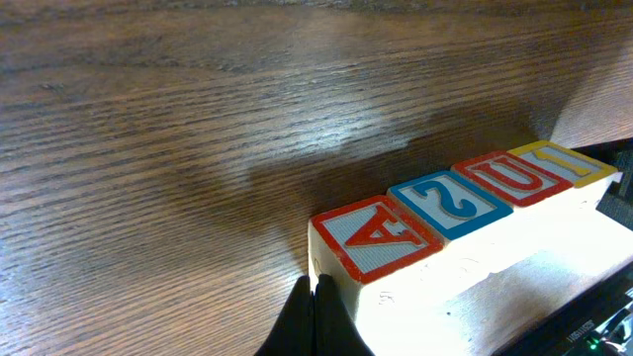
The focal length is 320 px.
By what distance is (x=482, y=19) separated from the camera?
0.095 meters

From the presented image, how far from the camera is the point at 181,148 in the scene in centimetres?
7.3

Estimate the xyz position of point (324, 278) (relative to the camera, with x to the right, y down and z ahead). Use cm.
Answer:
(0.2, 2.8, 8.9)

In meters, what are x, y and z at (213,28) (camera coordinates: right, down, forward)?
(-0.021, -0.030, 0.064)

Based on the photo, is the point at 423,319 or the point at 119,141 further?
the point at 423,319

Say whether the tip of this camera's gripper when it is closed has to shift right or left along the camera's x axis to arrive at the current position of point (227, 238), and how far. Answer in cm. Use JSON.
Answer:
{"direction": "left", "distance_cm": 2.5}

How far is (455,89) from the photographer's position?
0.342 feet

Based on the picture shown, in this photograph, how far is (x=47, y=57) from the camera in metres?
0.055

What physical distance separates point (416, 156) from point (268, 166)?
0.178 feet

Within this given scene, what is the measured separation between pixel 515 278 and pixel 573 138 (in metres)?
0.113

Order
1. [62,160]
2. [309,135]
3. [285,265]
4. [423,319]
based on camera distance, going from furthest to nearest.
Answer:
[423,319] > [285,265] > [309,135] > [62,160]

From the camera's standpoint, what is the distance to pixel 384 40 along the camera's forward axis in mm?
84

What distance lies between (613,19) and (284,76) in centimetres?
14.0

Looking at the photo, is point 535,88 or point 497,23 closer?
point 497,23

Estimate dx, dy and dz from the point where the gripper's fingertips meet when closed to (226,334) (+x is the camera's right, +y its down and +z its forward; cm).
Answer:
(-3.1, 2.1, 1.7)

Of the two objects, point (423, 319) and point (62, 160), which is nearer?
point (62, 160)

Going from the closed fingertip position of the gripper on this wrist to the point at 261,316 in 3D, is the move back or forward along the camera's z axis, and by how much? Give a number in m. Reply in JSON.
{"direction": "forward", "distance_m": 0.021}

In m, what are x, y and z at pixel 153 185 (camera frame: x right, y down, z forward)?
(-0.038, 0.002, 0.074)

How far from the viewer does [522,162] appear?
12.4 cm

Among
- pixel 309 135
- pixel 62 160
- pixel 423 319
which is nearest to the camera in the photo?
pixel 62 160

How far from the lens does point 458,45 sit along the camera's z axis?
0.315ft

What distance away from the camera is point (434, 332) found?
204 mm

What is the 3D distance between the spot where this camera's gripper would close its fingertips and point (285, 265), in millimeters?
17

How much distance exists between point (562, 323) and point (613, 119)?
28.5 cm

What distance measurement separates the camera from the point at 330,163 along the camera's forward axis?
96mm

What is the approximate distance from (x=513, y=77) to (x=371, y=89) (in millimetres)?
63

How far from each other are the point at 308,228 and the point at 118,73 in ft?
0.220
